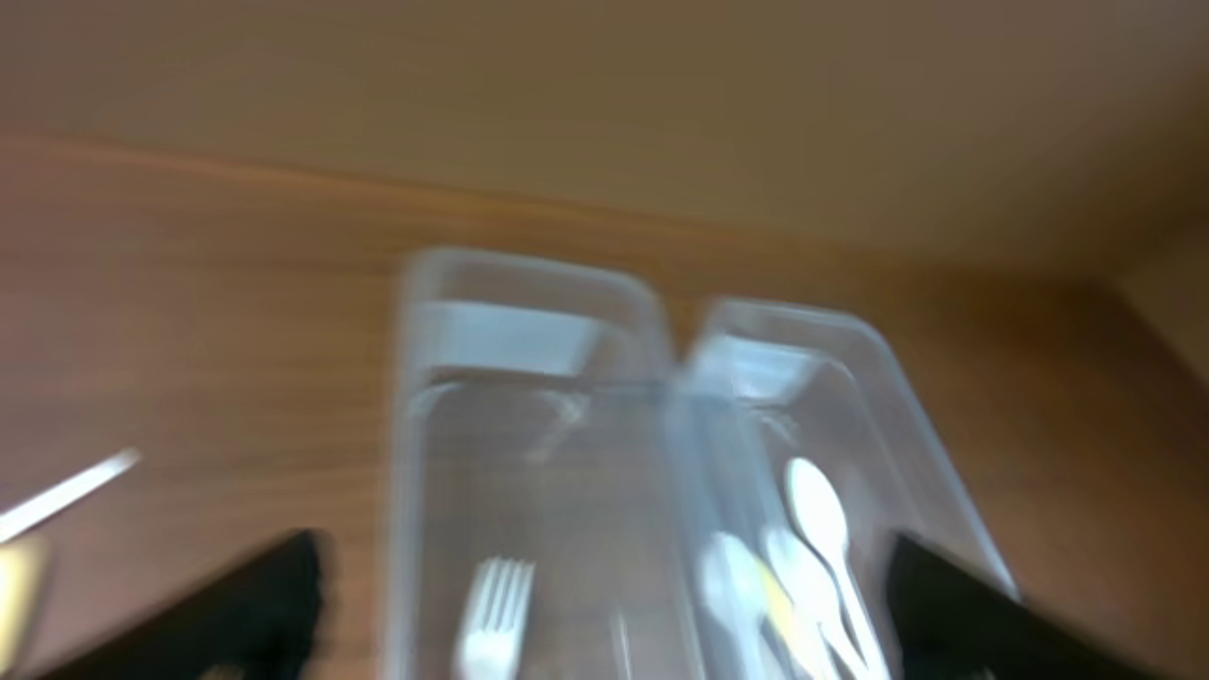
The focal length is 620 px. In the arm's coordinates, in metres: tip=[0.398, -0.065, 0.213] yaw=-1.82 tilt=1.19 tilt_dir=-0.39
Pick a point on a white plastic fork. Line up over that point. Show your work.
White plastic fork: pixel (497, 603)
Going straight down, the gripper lands: below the image
Gap right in the image ≈ 0.027 m
Gap up in the image ≈ 0.064 m
Image right, in the arm's axes = (cos(yaw), sin(yaw)) = (cos(-1.82), sin(-1.82)) = (-0.247, -0.969)
Image up, in the arm's axes = (-sin(yaw), cos(yaw)) = (0.969, -0.247)
Move = gap right * image right + gap up * image up = 0.027 * (-0.247, -0.969) + 0.064 * (0.969, -0.247) = (0.055, -0.042) m
New position = tip + move = (0.398, -0.065) + (0.055, -0.042) = (0.453, -0.107) m
Distance to move = sqrt(0.055^2 + (-0.042)^2) = 0.069 m
Lined up already (within 0.02 m)? 0.069 >= 0.02, so no
